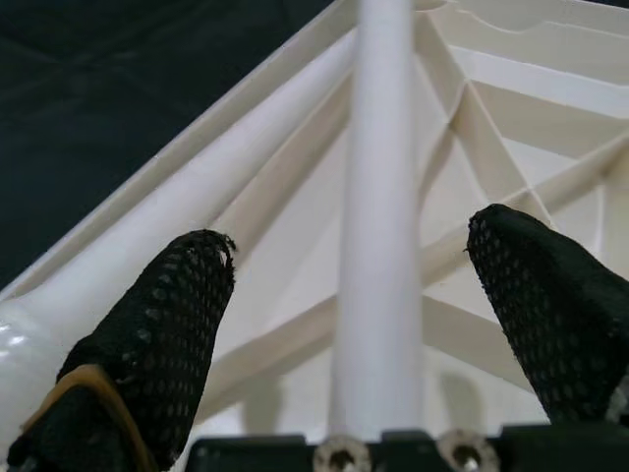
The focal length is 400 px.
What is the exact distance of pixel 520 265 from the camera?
7.9 centimetres

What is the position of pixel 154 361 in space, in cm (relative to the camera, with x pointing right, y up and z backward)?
(-2.5, -2.0, -6.2)

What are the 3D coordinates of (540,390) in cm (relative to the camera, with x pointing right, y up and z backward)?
(4.2, -3.0, -7.5)

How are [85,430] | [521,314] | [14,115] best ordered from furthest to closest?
[14,115] > [521,314] > [85,430]

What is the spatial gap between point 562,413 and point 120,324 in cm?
7.5

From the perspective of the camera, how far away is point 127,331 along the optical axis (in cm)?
6.1

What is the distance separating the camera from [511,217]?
8.8 centimetres

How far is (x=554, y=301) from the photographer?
0.07 metres

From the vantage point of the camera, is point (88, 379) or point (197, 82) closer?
point (88, 379)

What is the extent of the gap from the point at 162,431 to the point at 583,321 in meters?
0.07

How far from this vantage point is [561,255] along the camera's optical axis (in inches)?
2.81

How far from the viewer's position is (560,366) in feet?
0.22

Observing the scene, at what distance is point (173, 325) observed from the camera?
6.8cm

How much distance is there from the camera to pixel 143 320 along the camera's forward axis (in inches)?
2.49

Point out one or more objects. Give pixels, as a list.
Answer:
- leg [379,226]

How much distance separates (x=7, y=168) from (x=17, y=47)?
119mm

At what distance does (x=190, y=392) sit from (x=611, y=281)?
75mm

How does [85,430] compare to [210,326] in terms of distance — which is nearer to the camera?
[85,430]
